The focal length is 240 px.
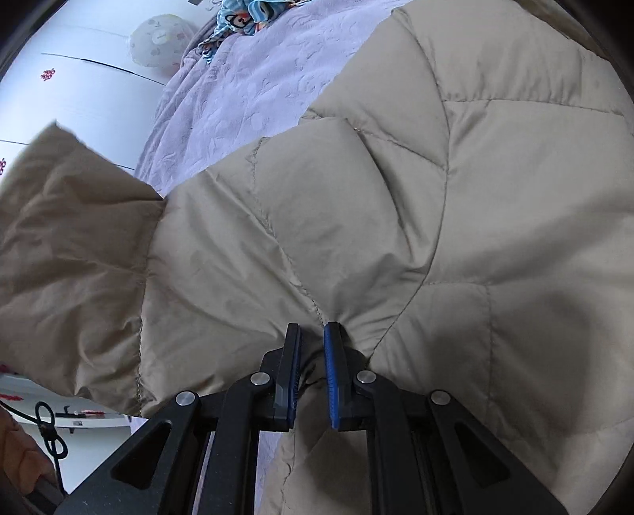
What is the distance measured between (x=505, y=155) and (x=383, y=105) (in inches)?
2.02

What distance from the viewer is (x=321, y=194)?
3.47 inches

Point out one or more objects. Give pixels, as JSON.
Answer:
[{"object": "beige puffer coat", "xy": [456, 206]}]

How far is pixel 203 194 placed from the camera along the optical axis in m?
0.142

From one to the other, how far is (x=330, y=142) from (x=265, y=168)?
39mm

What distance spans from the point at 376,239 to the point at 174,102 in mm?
683

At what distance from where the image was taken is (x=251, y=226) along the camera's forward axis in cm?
11.5

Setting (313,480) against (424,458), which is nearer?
(424,458)

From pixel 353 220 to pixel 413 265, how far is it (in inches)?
0.98

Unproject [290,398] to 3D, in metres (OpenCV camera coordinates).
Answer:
(-0.006, 0.038, 0.067)

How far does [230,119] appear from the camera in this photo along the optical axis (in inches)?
9.21

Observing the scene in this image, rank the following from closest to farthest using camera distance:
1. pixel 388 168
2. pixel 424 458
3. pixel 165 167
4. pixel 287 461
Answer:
pixel 424 458 < pixel 388 168 < pixel 287 461 < pixel 165 167

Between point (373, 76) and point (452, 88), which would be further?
point (373, 76)

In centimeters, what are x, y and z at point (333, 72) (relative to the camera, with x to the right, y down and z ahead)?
(1.8, -14.9, 13.8)

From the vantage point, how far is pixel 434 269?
0.069m

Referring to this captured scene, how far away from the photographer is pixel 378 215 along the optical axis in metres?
0.075

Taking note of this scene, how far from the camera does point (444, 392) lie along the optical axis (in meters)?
0.061

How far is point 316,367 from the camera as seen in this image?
102mm
